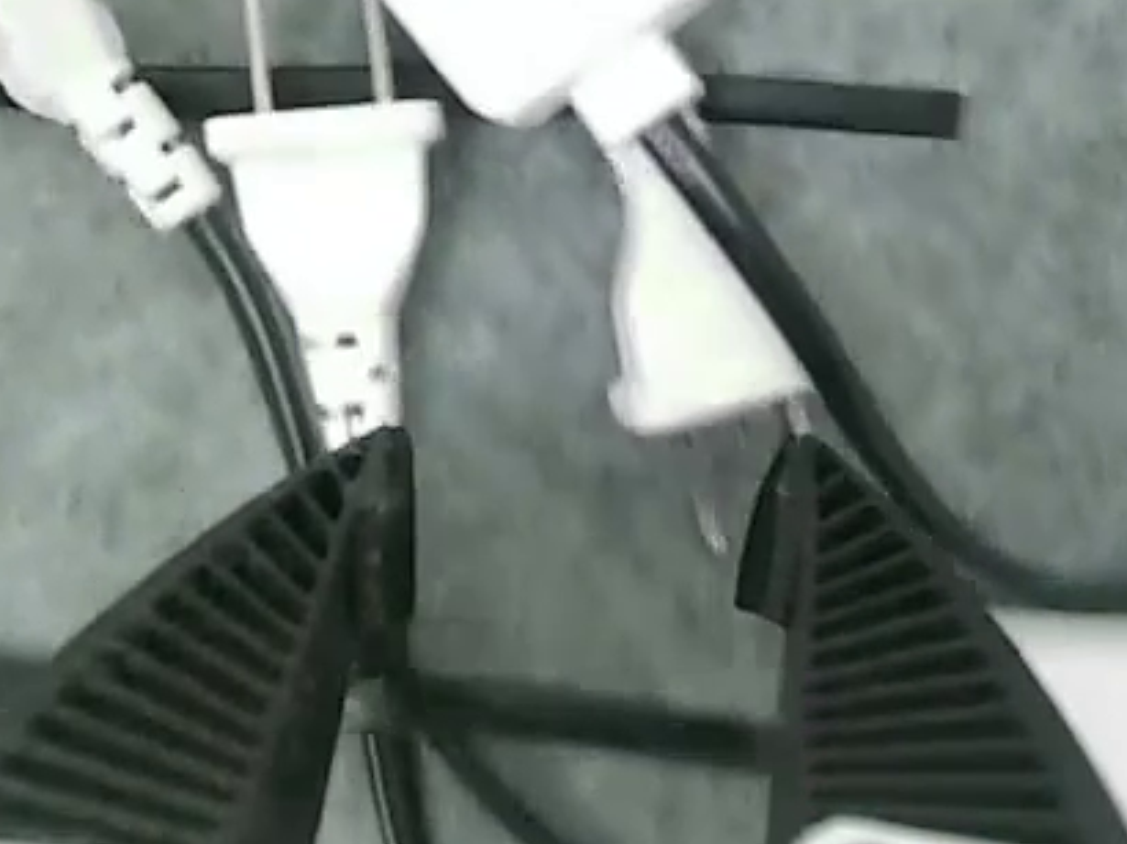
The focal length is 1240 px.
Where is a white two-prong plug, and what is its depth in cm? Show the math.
Location: (331, 177)
Opposite edges: (244, 230), (425, 157)
Size in the image = √((425 - 244)² + (230 - 157)²) = 195 px
Real size ≈ 2.1 cm
Depth = focal length · real size / size in the image = 1240 · 2.1 / 195 = 13.4 cm
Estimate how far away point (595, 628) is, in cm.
14.3
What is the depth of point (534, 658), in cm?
14.2
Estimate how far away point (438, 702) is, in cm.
13.8
